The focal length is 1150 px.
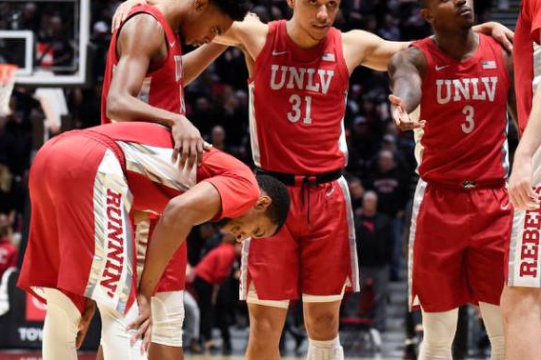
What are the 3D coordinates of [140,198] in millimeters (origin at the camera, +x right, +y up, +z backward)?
(-517, -74, -4628)

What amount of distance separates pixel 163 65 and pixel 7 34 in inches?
334

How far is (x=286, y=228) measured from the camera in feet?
17.7

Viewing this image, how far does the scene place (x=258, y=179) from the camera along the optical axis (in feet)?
15.7

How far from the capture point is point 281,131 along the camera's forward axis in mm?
5491

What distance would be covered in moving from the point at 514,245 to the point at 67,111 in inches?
371

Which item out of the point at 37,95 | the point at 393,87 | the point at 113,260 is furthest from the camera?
the point at 37,95

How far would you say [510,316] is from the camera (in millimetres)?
4601

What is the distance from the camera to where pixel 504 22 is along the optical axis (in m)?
18.6

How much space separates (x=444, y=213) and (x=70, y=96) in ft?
40.9

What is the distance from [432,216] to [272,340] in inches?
37.6

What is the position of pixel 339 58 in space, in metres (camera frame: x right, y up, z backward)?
(0.33, 0.59, -5.58)

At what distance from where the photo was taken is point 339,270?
543 centimetres

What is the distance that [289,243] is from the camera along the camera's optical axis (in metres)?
5.41

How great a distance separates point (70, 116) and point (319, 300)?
8.88 m

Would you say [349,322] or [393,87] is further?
[349,322]

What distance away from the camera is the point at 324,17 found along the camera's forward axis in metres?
5.39

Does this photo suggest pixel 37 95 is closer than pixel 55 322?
No

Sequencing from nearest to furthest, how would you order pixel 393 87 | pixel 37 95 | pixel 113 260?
pixel 113 260 < pixel 393 87 < pixel 37 95

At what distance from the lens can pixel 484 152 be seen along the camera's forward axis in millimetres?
5392

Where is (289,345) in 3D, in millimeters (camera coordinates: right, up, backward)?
(231, -2047, -14310)

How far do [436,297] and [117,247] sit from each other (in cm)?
166
